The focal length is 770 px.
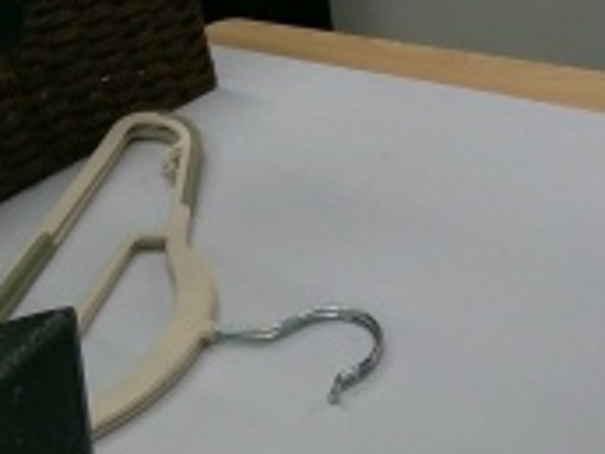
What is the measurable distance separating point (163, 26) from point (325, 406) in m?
0.336

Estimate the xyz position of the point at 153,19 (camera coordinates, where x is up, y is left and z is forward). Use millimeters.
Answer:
(139, 98, 537)

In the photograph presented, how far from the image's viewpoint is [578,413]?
270mm

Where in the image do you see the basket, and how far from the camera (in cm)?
[65, 26], 49.4 cm

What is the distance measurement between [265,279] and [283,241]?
0.033 metres

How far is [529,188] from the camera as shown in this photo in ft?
1.315

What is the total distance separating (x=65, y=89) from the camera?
505 mm

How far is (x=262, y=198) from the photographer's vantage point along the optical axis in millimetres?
445

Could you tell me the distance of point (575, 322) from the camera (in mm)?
311

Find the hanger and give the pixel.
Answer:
(153,279)

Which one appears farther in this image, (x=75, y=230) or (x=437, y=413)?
(x=75, y=230)

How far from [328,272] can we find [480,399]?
112 millimetres

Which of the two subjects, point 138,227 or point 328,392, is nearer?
point 328,392

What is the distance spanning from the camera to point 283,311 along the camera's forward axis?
0.356m

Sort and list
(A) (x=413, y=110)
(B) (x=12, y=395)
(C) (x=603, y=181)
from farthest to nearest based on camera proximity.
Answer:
1. (A) (x=413, y=110)
2. (C) (x=603, y=181)
3. (B) (x=12, y=395)

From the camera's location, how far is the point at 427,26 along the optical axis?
172.3 cm

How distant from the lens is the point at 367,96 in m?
0.533

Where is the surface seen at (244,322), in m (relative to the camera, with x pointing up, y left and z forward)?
(-0.044, 0.026, 0.356)

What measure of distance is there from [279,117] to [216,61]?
0.136 meters
